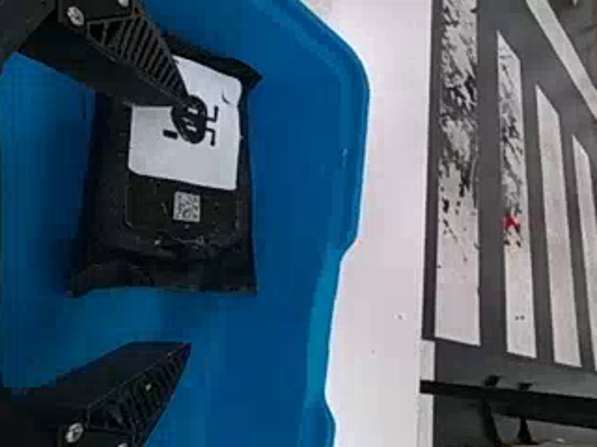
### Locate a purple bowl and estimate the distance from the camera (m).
No purple bowl in view.

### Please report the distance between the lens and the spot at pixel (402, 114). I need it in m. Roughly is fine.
Approx. 0.4 metres.

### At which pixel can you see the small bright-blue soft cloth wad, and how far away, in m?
Not visible.

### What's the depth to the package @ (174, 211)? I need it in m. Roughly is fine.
Approx. 0.2 metres.

